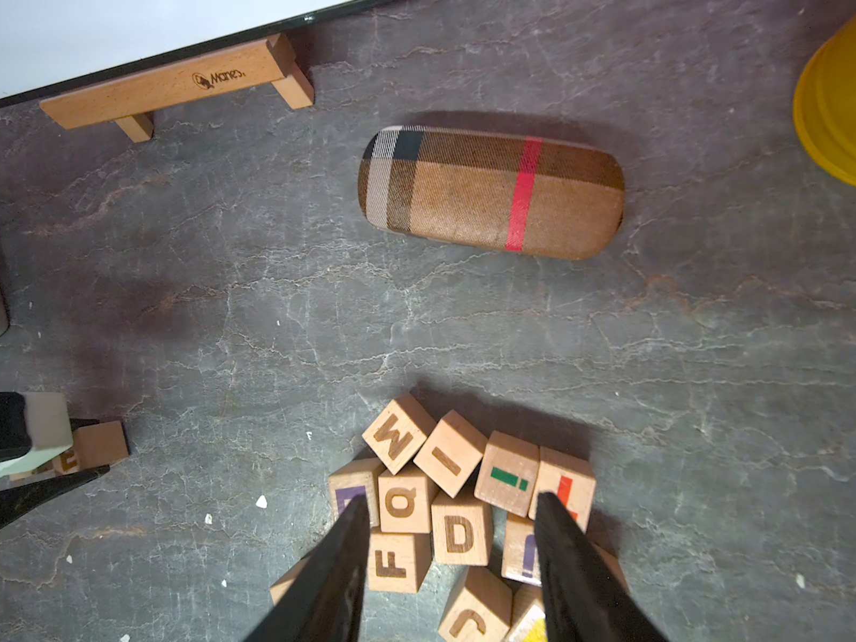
<question>How far is it from the fingertips to the wooden stand at pixel (174,82), in millimeters? Use a full sentence.</question>
<answer>The straight-line distance between the gripper tips and the wooden stand at pixel (174,82) is 305 mm.</answer>
